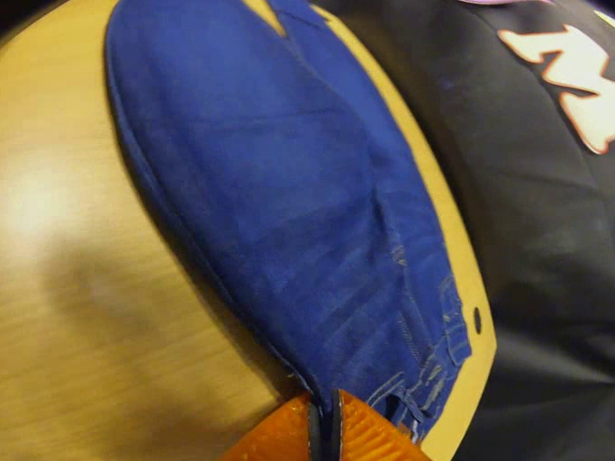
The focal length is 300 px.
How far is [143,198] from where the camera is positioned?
0.121 m

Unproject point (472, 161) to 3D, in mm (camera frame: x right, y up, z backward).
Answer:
(343, 180, -530)

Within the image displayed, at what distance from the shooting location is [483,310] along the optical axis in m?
0.519

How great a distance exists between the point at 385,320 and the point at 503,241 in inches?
19.26

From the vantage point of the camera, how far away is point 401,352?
19.9cm

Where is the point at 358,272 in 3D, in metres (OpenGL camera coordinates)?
(0.037, -0.034, -0.206)

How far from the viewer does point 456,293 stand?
1.252 ft

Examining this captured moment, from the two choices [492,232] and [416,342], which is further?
[492,232]

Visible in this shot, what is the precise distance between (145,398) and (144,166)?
0.386ft

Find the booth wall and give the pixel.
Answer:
[585,303]

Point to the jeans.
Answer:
[289, 176]

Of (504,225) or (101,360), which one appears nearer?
(101,360)

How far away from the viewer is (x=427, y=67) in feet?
1.755

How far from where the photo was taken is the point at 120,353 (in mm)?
88

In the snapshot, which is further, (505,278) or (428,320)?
(505,278)

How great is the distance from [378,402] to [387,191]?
0.235 m

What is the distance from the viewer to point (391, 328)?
7.96 inches

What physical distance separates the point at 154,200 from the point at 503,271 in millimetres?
668

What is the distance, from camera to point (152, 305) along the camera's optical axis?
0.107 m
